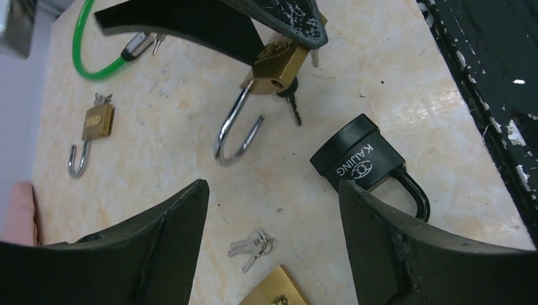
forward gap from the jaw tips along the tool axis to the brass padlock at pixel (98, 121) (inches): 9.0
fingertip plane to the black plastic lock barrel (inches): 1.8
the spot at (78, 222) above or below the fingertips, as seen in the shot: below
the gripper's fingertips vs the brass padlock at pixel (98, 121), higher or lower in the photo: lower
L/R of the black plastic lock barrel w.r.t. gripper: right
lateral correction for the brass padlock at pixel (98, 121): left
